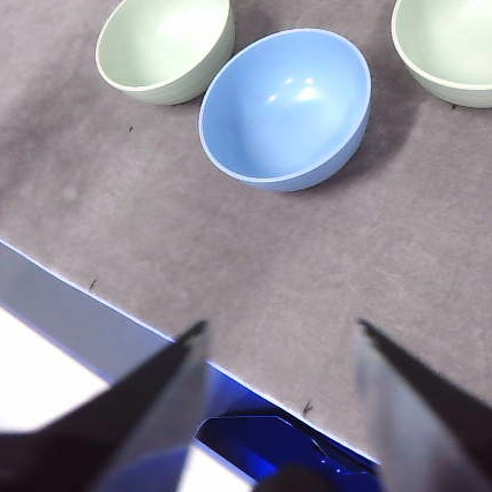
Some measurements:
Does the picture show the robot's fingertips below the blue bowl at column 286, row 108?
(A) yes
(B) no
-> (A) yes
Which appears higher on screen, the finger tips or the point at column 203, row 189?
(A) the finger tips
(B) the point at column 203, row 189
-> (B) the point at column 203, row 189
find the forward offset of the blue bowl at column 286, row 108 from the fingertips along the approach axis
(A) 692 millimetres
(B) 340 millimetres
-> (B) 340 millimetres
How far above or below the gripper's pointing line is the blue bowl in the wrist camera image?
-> 11 millimetres up
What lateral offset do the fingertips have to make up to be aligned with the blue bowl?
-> 3 millimetres right
